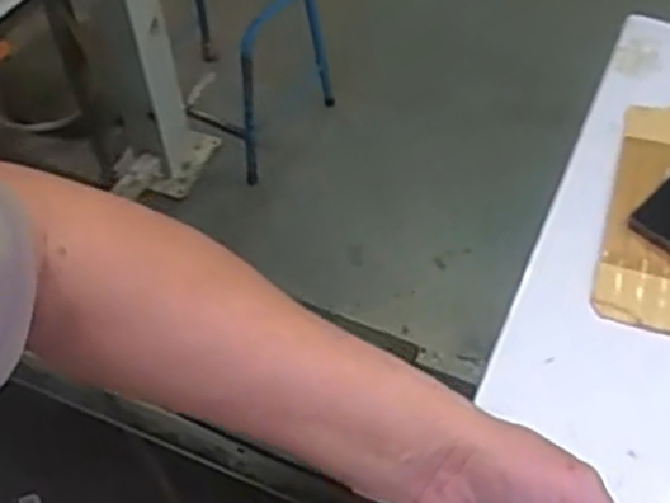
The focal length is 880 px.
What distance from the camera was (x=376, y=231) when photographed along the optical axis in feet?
6.788

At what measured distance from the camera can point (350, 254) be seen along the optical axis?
2056 millimetres

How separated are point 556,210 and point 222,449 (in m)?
0.799

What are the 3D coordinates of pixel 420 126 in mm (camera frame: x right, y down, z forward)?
(210, -306, 2138)

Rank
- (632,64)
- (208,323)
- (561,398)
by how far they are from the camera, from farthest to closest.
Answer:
(632,64) → (561,398) → (208,323)

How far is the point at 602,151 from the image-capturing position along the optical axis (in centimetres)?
96.5

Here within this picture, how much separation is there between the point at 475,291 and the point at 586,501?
1.549 m

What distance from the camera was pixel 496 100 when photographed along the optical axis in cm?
213.4

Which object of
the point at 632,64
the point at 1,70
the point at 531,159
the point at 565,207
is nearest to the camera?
the point at 565,207

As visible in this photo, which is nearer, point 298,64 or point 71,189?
point 71,189

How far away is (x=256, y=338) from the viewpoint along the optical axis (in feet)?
1.365

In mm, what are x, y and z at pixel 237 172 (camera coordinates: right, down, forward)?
(-253, -207, 2286)

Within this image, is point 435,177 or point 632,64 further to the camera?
point 435,177

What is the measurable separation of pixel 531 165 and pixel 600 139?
41.68 inches

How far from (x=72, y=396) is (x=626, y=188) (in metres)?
1.016

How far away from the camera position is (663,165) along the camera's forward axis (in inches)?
37.30

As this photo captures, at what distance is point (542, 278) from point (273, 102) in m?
1.506

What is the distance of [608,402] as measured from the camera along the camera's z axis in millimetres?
783

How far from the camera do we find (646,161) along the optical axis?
953 millimetres

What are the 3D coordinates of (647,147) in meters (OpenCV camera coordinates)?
(0.348, -0.115, 0.971)

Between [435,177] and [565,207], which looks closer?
[565,207]

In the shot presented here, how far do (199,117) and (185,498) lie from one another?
3.309ft

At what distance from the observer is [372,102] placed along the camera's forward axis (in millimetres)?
2233
